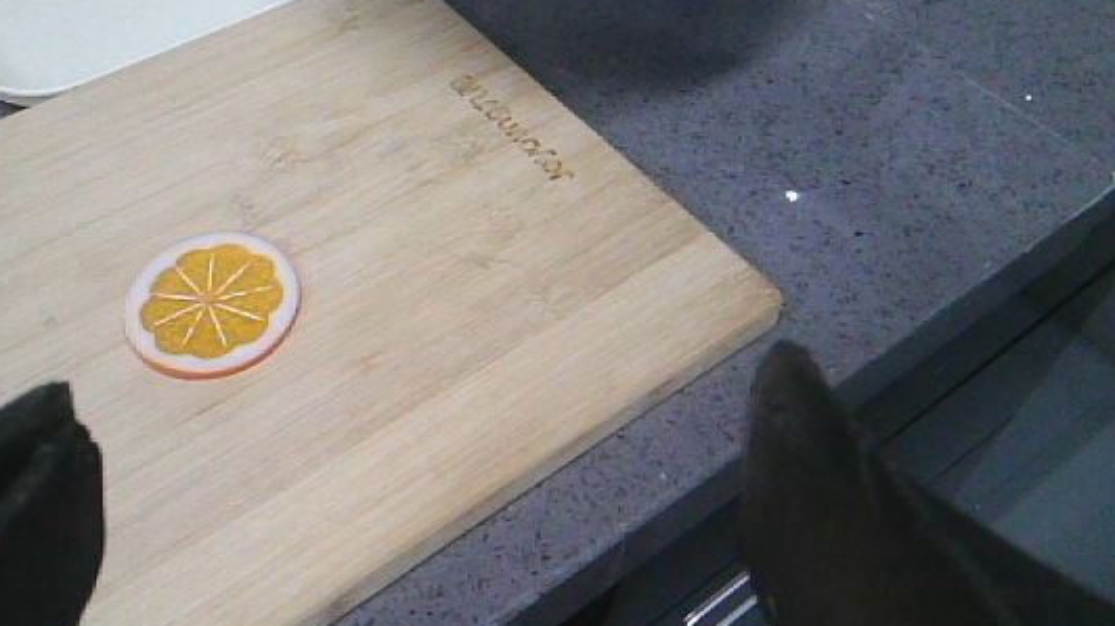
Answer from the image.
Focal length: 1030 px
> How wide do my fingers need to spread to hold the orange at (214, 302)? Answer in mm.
57 mm.
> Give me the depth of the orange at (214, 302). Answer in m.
0.341 m.
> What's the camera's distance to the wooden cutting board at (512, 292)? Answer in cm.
34.7 cm.
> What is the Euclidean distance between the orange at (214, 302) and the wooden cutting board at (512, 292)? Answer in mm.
99 mm.
